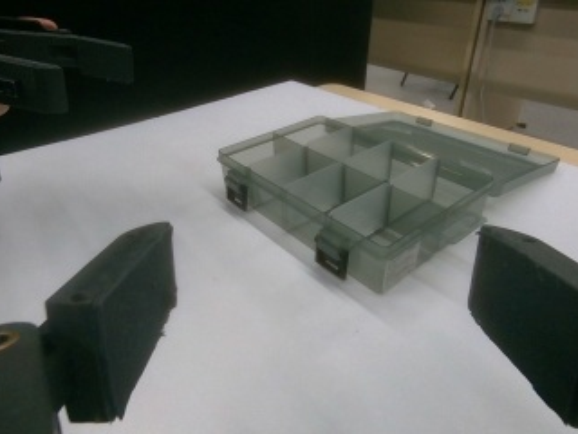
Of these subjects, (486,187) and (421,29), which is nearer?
(486,187)

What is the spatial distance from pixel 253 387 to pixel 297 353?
0.031 metres

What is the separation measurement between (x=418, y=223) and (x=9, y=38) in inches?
11.97

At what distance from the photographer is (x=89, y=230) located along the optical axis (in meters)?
0.336

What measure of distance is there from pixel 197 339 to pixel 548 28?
1683 millimetres

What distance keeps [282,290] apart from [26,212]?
10.40 inches

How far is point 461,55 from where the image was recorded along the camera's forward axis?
1696 millimetres

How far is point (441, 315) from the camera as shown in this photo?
0.244m

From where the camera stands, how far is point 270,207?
0.320 metres

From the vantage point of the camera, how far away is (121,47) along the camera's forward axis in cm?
26.3

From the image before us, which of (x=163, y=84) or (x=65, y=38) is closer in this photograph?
(x=65, y=38)

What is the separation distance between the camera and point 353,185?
13.00 inches

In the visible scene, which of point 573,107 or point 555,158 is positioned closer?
point 555,158

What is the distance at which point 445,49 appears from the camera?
1742 mm

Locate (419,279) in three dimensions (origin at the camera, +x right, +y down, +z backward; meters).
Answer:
(0.090, 0.043, -0.271)

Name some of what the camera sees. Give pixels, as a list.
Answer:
- box (365, 194)

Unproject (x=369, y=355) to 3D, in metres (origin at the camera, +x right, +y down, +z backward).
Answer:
(0.045, 0.078, -0.222)

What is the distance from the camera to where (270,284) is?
0.888 ft
